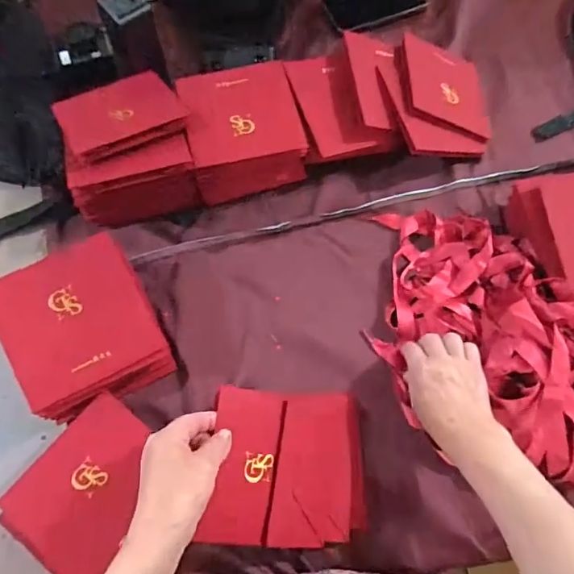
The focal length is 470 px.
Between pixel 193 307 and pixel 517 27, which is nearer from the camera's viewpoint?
pixel 193 307

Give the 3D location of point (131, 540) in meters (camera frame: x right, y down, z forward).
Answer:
(-0.114, 0.187, 0.344)

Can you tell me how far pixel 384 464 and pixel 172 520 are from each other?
258 millimetres

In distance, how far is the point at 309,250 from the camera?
0.603 m

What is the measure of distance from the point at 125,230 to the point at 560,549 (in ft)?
1.843

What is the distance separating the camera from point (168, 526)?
0.351 meters

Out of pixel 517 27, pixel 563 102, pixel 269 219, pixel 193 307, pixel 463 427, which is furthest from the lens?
pixel 517 27

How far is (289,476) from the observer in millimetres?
468

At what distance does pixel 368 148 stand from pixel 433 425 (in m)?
0.347

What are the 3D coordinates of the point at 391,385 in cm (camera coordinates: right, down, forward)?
(12.3, 11.6, 55.0)

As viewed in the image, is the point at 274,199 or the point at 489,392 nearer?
the point at 489,392

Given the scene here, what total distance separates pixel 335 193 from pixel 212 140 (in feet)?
0.569

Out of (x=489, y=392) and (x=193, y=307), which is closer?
(x=489, y=392)

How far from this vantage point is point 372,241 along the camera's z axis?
2.011 feet

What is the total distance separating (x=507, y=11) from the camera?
78.1 cm

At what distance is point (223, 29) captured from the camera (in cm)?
74.3

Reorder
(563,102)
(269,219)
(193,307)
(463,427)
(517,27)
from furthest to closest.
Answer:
(517,27)
(563,102)
(269,219)
(193,307)
(463,427)

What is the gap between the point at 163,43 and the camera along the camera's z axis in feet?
2.290

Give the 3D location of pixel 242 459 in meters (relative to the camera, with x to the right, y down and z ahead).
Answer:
(-0.043, 0.165, 0.448)

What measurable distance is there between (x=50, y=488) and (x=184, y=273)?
0.855ft

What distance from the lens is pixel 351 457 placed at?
514mm

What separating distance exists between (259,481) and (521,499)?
9.14 inches

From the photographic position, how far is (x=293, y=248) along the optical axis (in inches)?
23.66
